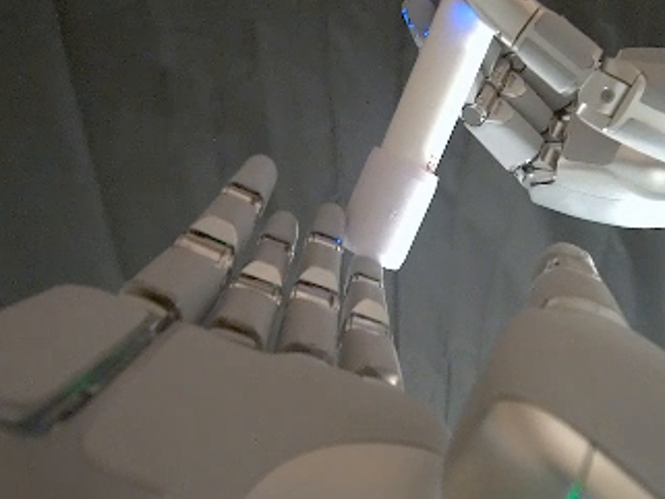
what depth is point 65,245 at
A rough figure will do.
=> About 22 inches
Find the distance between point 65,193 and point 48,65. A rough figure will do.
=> About 5 inches
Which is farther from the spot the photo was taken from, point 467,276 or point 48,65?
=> Point 467,276
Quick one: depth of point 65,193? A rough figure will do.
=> About 22 inches
